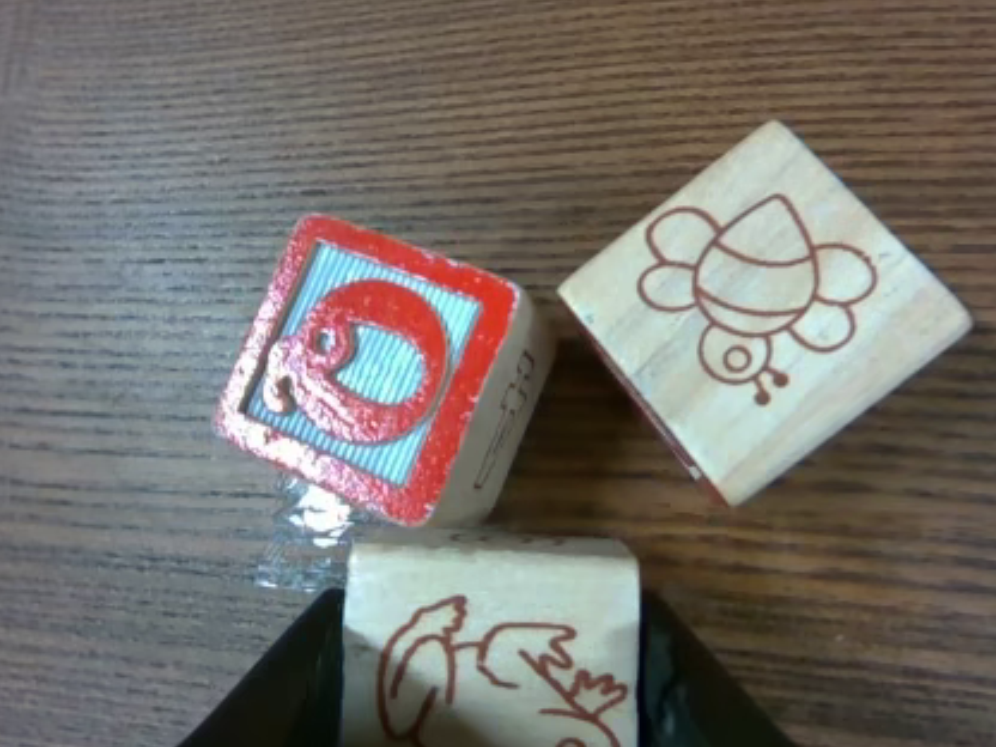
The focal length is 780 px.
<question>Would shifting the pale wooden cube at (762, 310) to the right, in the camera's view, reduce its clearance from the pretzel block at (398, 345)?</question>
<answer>no</answer>
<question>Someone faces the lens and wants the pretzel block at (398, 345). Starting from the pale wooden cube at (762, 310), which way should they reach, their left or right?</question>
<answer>right</answer>
